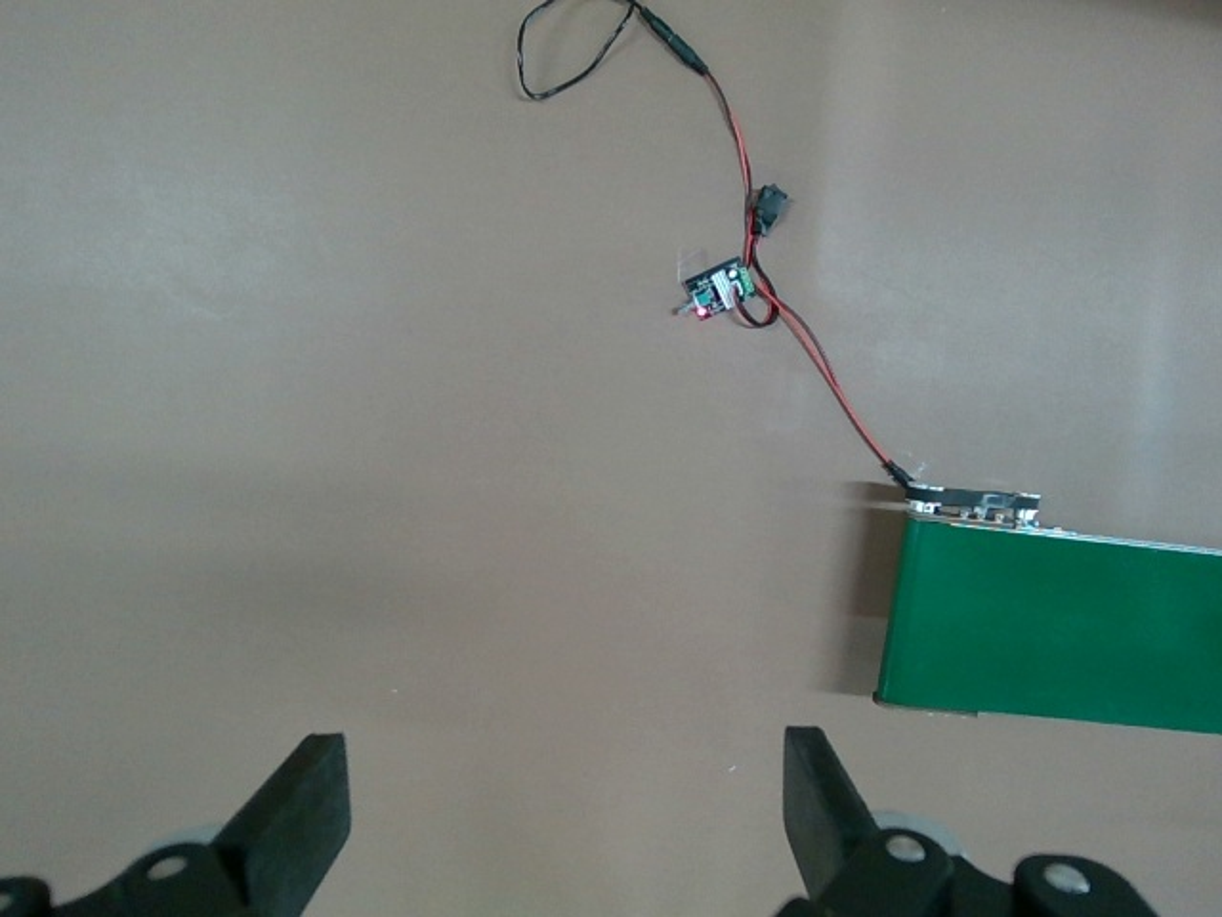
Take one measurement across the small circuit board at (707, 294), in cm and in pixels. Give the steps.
Physical size ≈ 5.8 cm
Edges: (684, 305), (749, 275)
Size in the image = √((749 - 684)² + (305 - 275)²) = 72 px
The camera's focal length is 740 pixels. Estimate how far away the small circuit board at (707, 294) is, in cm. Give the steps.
Distance = focal length · physical size / size in the image = 740 · 5.8 / 72 = 59.6 cm
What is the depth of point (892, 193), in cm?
60.4
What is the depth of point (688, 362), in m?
0.614
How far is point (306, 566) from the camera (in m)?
0.621
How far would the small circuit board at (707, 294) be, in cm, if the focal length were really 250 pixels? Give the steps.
Distance = focal length · physical size / size in the image = 250 · 5.8 / 72 = 20.1 cm
